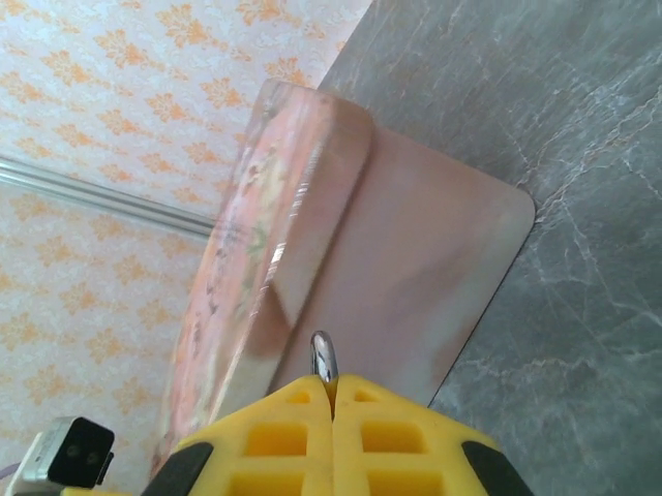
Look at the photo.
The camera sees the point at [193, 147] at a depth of 63.0 cm.
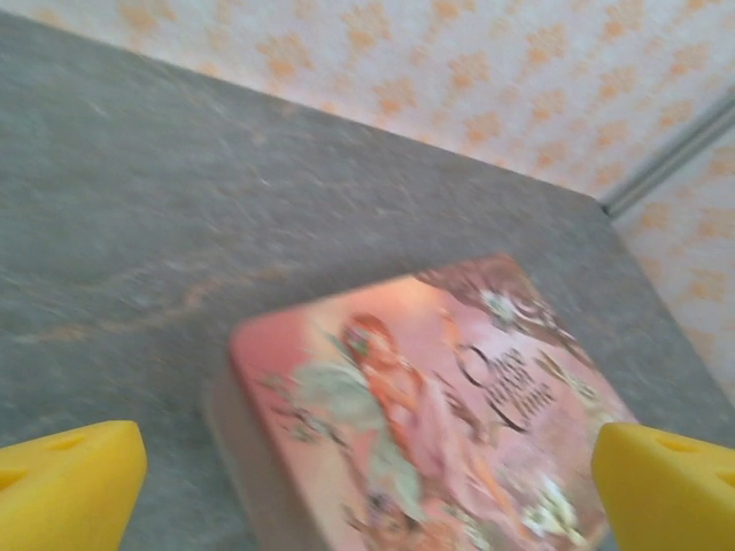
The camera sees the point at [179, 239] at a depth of 33.1 cm.
